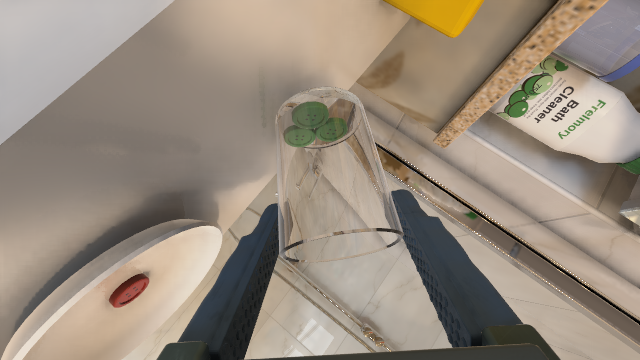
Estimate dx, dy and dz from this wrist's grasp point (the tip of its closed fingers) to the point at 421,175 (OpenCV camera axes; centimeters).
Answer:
(18.1, -2.7, 34.0)

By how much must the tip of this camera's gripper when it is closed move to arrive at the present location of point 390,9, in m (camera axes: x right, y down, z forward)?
(0.047, -0.159, 0.054)

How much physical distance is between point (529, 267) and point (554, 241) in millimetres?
65

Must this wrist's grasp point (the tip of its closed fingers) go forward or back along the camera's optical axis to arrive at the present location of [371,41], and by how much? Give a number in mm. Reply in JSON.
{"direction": "forward", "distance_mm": 64}

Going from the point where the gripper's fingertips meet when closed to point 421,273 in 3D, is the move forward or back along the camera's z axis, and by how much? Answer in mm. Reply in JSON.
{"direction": "back", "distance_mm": 59}

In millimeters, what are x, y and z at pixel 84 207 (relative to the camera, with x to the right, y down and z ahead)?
(-83, 10, 94)

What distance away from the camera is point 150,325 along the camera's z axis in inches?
6.63

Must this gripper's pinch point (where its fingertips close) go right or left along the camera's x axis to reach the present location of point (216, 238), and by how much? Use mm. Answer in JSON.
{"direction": "left", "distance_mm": 75}

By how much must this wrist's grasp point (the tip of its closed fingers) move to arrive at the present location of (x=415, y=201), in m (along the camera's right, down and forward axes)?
(0.040, -0.007, -0.024)

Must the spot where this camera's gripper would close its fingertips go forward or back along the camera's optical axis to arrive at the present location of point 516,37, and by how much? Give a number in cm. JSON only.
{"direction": "forward", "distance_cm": 7.1}

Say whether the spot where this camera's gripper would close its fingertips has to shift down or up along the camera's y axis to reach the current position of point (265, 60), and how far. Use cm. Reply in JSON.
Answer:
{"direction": "up", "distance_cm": 7.5}

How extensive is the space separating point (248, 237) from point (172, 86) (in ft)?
0.238

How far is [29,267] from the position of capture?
9.1 centimetres

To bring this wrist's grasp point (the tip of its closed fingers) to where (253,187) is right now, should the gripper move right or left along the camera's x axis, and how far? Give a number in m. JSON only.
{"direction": "left", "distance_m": 0.064}

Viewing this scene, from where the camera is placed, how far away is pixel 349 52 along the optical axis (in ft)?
0.673

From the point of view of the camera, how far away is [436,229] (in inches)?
4.46

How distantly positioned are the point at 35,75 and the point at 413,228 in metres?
0.131

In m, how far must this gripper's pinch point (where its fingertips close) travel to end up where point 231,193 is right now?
0.075

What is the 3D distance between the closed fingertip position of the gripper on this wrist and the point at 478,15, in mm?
228

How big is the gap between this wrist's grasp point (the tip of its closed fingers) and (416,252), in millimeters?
64
